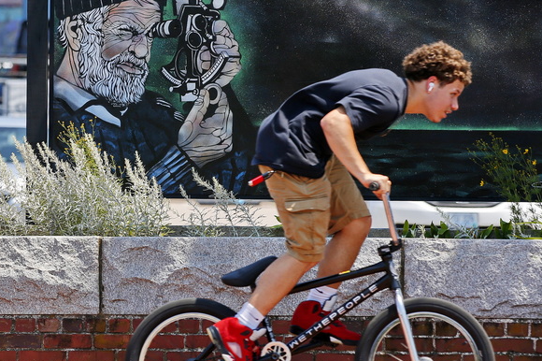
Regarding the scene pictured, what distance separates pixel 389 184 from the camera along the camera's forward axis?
847 centimetres

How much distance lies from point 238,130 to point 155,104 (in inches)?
24.7

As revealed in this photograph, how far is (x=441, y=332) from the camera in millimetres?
9154

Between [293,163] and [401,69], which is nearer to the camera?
[293,163]

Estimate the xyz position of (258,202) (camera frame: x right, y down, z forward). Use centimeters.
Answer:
(-9, 15, 1286)

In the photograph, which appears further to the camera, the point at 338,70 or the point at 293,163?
the point at 338,70

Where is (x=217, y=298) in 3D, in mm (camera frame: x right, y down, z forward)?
(-302, 665, 10382)

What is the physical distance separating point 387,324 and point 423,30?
4715 mm

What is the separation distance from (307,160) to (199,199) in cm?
455

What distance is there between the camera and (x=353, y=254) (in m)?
9.43

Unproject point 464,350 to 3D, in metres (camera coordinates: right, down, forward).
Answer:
(0.94, 0.82, 8.97)

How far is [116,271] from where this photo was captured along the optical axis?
10395 millimetres

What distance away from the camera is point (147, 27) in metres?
13.4

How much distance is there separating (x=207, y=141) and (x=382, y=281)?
4.42 metres

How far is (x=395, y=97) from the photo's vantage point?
28.4 feet

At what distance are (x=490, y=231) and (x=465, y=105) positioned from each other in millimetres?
2148

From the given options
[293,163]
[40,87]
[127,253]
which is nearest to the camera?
[293,163]

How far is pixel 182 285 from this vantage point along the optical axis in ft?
34.0

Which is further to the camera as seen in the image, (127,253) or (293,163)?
(127,253)

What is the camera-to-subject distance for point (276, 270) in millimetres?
8975

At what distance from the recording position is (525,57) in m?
13.1

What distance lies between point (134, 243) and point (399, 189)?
131 inches

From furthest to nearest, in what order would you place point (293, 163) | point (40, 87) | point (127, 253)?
point (40, 87)
point (127, 253)
point (293, 163)
